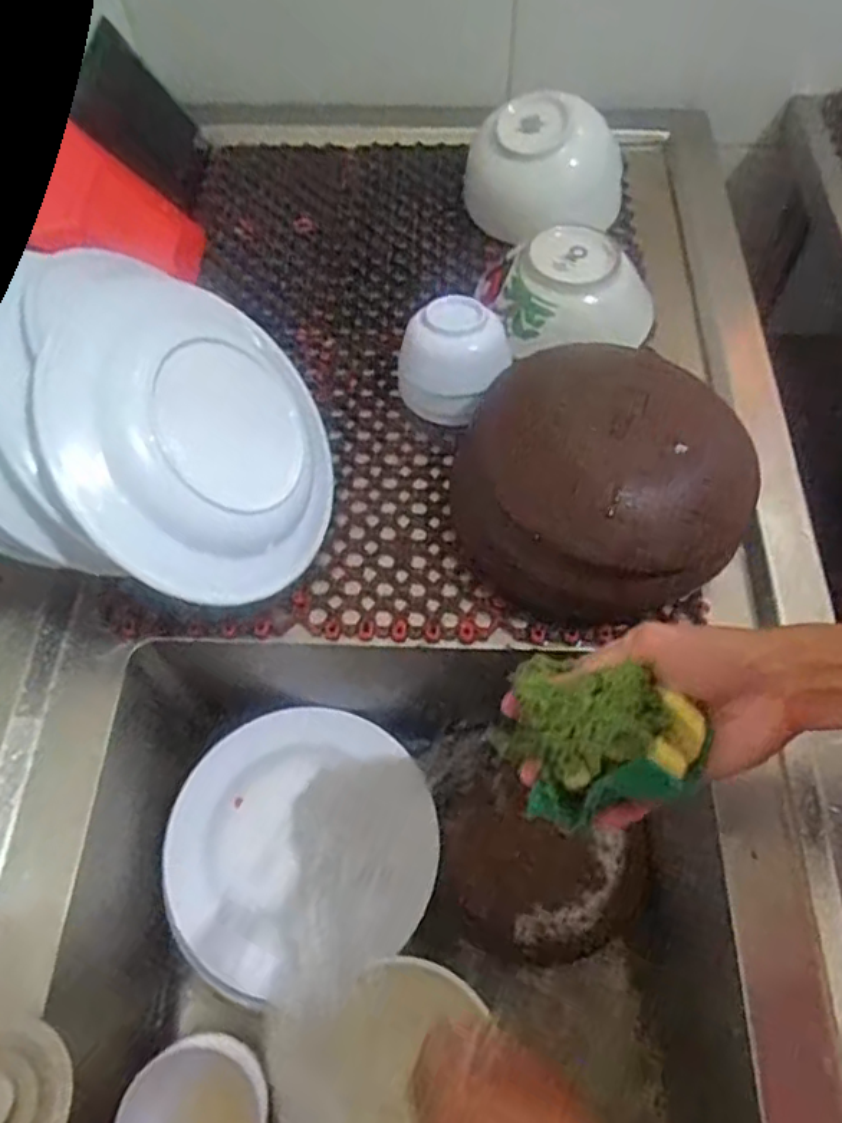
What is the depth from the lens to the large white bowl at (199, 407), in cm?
53.3
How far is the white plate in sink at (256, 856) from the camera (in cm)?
68.1
